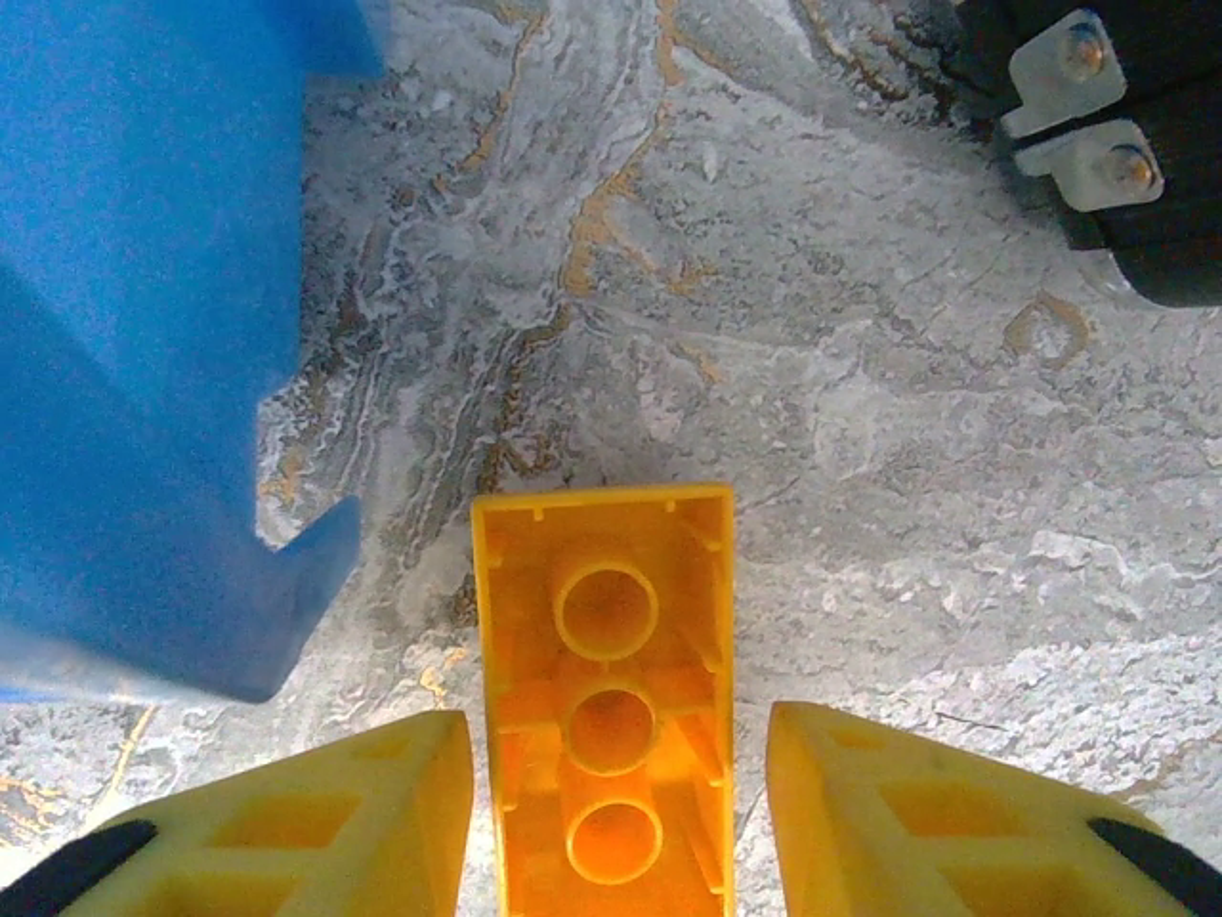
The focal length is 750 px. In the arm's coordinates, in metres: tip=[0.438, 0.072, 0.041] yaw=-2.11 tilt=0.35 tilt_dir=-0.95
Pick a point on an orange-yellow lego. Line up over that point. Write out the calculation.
Orange-yellow lego: at (604, 583)
Going straight down, the gripper lands at: (622, 741)
Gap right in the image ≈ -0.001 m
Gap up in the image ≈ 0.019 m
Image right, in the arm's axes = (cos(yaw), sin(yaw)) = (cos(-2.11), sin(-2.11)) = (-0.513, -0.858)
Image up, in the arm's axes = (-sin(yaw), cos(yaw)) = (0.858, -0.513)
Move = gap right × image right + gap up × image up = -0.001 × (-0.513, -0.858) + 0.019 × (0.858, -0.513) = (0.017, -0.009) m
New position = tip + move = (0.438, 0.072) + (0.017, -0.009) = (0.455, 0.063) m
Distance to move = √(0.017² + (-0.009)²) = 0.019 m
Lined up to begin with (within 0.02 m)? 0.019 < 0.02, so yes
